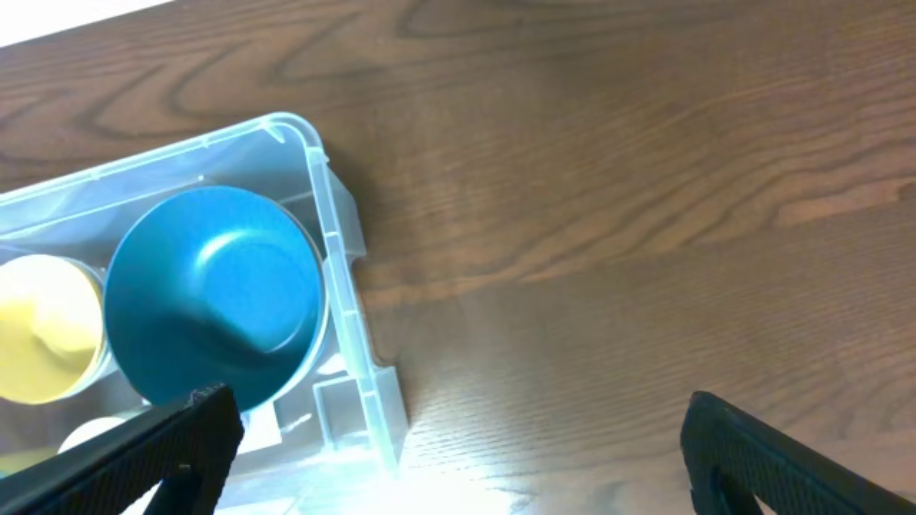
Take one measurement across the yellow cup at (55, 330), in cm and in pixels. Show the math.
Actual span ≈ 11.6 cm
Edge pixels: (55, 258), (55, 399)
Span in pixels = 399 - 258 = 141 px
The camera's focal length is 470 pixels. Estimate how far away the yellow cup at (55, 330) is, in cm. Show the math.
Depth = focal length × actual span / span in pixels = 470 × 11.6 / 141 = 38.7 cm
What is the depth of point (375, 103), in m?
0.436
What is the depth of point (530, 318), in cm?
40.6
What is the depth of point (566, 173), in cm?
41.4
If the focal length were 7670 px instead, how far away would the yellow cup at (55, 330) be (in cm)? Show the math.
Depth = focal length × actual span / span in pixels = 7670 × 11.6 / 141 = 631.0 cm
